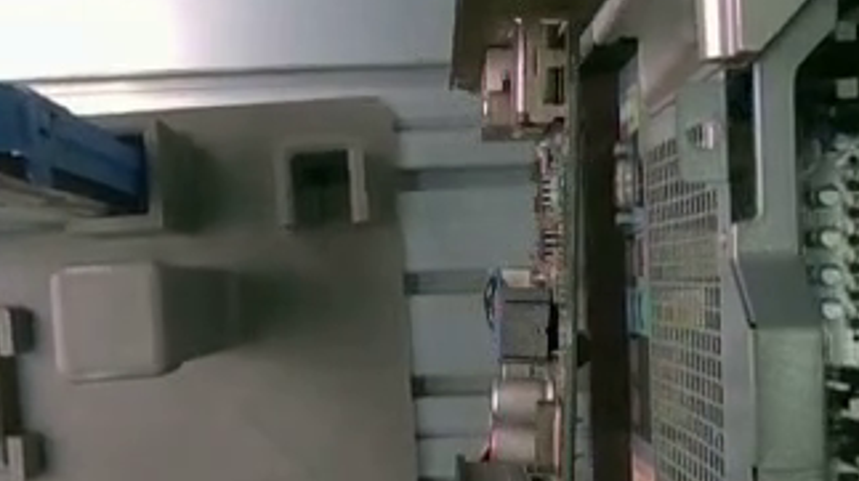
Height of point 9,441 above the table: 1.7 centimetres
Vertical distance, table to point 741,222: 15.1 centimetres
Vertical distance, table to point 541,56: 25.8 centimetres
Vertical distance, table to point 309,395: 0.0 centimetres
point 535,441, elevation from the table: 25.0 centimetres
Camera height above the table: 40.4 centimetres
